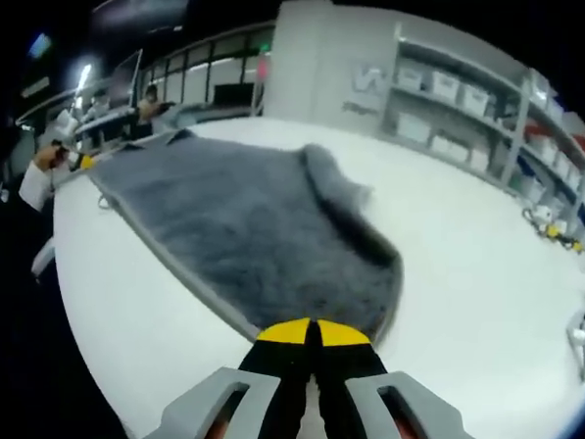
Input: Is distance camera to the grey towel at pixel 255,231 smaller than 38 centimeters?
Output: yes
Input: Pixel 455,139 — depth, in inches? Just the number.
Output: 73.3
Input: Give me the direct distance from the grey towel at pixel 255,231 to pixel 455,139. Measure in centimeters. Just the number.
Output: 282.5
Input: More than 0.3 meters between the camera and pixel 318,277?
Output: no
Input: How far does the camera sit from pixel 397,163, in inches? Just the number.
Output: 20.7
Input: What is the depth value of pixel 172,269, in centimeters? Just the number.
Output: 13.7
